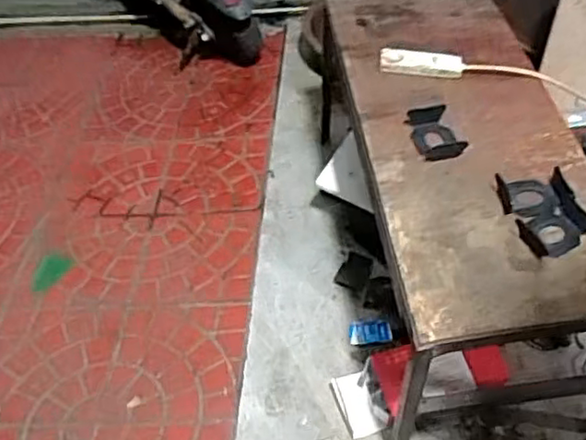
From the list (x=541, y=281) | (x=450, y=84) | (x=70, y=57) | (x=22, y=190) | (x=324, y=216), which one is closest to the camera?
(x=541, y=281)

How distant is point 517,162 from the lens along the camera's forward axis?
96.8 centimetres

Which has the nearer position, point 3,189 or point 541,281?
point 541,281

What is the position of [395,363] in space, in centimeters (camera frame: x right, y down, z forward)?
(17.5, 24.4, 105.1)

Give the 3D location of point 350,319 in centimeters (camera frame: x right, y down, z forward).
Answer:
(11.3, 19.3, 121.4)

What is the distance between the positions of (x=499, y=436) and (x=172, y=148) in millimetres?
1013

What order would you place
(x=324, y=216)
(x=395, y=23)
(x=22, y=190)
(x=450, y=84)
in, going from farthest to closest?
(x=22, y=190) → (x=324, y=216) → (x=395, y=23) → (x=450, y=84)

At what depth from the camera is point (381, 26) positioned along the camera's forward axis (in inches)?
48.22

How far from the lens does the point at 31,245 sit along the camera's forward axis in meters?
1.42

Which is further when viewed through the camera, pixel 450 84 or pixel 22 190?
pixel 22 190

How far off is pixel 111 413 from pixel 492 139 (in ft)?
2.63

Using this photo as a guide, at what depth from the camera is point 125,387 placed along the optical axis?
116.7 cm

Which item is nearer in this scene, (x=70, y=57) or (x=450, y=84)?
(x=450, y=84)

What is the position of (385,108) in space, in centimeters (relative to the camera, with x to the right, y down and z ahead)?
(15.7, -18.5, 106.1)

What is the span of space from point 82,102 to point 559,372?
53.42 inches

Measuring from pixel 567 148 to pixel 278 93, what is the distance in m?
0.87

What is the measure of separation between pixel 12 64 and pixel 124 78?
0.35m

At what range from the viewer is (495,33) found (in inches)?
46.75

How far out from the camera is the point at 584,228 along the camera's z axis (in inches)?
34.29

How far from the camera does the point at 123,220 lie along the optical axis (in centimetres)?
145.0

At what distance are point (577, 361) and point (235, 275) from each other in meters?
0.69

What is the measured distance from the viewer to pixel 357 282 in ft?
4.15

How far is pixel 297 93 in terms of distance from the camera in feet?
5.57
